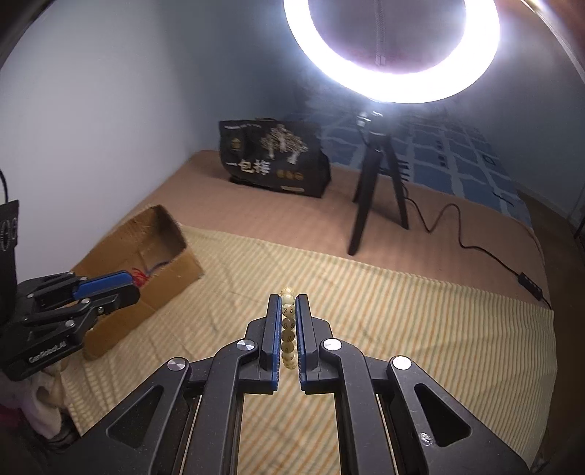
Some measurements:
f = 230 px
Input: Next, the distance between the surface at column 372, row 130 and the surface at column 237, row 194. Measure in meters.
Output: Best guess: 0.309 m.
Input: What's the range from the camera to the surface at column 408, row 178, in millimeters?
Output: 468 mm or so.
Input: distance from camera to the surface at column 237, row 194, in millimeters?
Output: 464 mm, roughly.
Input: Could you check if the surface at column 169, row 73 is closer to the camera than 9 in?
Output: No
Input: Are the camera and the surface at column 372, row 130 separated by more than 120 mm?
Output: Yes
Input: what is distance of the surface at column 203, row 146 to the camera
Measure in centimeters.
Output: 64.5 cm or so.
